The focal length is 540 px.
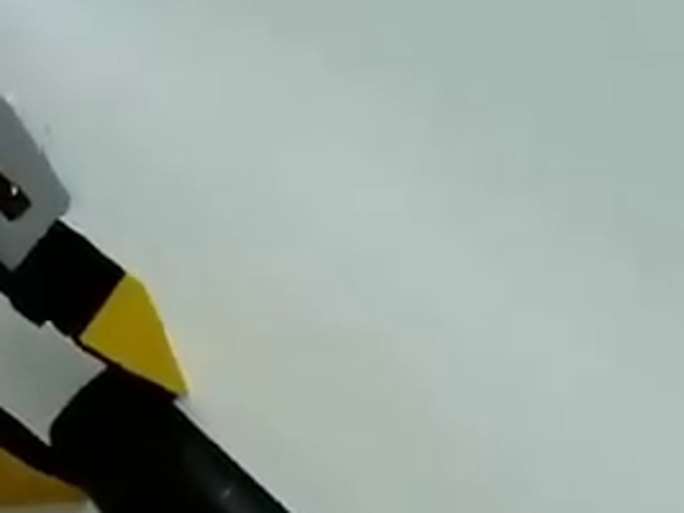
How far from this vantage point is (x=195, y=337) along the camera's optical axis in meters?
0.169

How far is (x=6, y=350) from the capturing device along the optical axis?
0.571ft

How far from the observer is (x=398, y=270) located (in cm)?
17.2

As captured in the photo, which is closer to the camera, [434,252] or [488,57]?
[434,252]

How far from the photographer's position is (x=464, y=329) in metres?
0.161

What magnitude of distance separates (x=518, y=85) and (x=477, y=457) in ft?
0.474

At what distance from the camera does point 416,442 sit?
14.6 cm

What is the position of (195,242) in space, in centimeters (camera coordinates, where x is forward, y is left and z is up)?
(18.6, 5.1, 0.5)

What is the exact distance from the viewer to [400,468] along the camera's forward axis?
5.63 inches

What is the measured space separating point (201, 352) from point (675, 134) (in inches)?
7.95

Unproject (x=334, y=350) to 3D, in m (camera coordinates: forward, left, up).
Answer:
(0.162, 0.002, -0.028)

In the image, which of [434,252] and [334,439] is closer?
[334,439]

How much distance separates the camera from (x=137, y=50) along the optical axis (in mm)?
249

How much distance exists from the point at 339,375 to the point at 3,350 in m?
0.128

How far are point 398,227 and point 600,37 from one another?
14.5 cm

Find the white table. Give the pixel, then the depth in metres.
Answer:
[526,178], 0.184 metres

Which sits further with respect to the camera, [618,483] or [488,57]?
[488,57]

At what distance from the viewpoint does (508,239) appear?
0.174 m
